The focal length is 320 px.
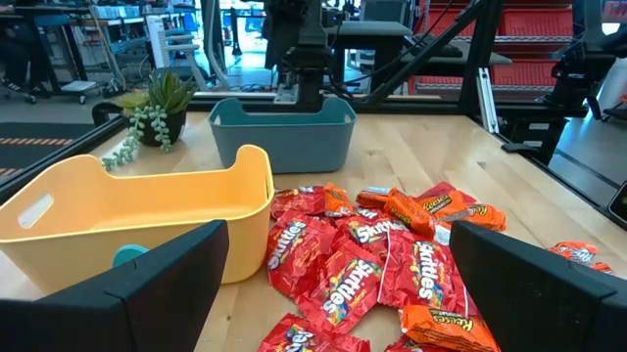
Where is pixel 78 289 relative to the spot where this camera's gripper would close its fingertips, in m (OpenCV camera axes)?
(-0.055, 0.002, -0.051)

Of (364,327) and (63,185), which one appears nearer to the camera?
(364,327)

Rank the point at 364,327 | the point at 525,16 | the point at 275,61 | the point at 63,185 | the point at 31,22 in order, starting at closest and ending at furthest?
the point at 364,327
the point at 63,185
the point at 275,61
the point at 525,16
the point at 31,22

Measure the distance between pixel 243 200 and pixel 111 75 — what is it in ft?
12.774

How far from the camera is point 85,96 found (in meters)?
3.241

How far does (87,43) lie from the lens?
332.5 centimetres

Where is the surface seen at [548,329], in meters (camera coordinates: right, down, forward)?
(0.050, 0.033, 0.068)

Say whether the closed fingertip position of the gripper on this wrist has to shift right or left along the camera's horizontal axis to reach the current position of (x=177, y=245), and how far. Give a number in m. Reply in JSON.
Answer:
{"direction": "left", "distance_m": 0.046}

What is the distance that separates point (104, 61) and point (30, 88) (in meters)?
0.750

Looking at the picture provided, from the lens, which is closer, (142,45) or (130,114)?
(130,114)

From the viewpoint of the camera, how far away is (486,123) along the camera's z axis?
655 mm

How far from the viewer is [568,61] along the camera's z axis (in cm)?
64.7

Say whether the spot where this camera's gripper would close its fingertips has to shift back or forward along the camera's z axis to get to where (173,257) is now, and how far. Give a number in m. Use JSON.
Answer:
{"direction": "back", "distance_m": 0.035}

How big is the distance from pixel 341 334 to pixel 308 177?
9.86 inches

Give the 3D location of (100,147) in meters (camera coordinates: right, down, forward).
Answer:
(-0.365, -0.055, 0.532)

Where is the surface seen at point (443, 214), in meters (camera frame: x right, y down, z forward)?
(0.139, 0.038, 0.347)

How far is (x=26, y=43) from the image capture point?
10.055 feet

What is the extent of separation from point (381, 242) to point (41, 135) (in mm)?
3101

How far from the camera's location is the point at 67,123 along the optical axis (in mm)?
2671

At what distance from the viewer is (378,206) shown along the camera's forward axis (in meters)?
0.370

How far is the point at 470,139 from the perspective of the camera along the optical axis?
600 mm

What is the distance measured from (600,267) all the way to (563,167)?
1.059 feet

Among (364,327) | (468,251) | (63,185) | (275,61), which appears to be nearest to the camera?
(468,251)

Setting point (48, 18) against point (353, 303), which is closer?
point (353, 303)

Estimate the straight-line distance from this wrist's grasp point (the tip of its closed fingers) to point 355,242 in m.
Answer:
0.199

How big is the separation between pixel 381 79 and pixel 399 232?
60.0cm

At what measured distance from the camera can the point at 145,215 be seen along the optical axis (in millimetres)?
353
